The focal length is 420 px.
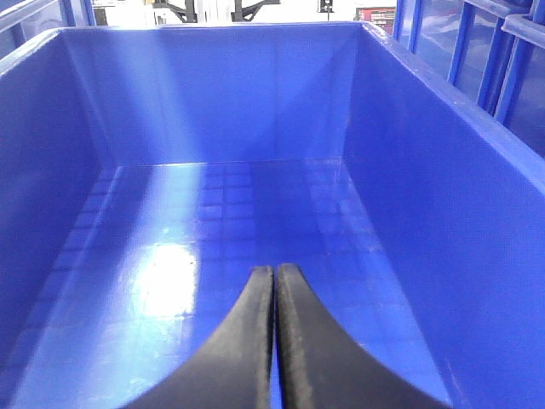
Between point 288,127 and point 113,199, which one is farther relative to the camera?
point 288,127

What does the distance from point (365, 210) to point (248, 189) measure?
135 millimetres

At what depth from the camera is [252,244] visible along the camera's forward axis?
1.343ft

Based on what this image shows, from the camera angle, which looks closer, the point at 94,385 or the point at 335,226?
the point at 94,385

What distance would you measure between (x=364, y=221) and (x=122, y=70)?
0.311 metres

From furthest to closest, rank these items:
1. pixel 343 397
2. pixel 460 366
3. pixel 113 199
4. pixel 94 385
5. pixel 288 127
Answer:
1. pixel 288 127
2. pixel 113 199
3. pixel 94 385
4. pixel 460 366
5. pixel 343 397

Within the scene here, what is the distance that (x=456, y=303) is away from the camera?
0.266 m

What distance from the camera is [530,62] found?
47.5cm

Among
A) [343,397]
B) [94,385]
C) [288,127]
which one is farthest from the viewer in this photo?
[288,127]

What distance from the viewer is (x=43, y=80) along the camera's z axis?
1.291 feet

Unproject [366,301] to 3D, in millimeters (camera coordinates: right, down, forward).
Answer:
(77, 91, 347)

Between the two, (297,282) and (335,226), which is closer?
(297,282)

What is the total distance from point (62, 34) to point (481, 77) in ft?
1.777

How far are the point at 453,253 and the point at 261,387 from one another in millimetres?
235

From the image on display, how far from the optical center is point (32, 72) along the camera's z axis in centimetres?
37.6

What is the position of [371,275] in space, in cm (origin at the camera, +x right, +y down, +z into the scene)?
(8.7, 7.5, 37.1)

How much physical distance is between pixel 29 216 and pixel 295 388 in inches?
13.87

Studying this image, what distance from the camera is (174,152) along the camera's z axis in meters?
0.530

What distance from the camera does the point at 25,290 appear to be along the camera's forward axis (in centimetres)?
33.8

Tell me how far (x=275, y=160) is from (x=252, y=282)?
0.442 metres

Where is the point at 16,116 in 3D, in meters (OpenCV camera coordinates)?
(-0.205, -0.059, 0.343)

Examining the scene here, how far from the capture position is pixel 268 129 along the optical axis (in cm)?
52.0

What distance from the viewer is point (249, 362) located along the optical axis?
0.071 metres
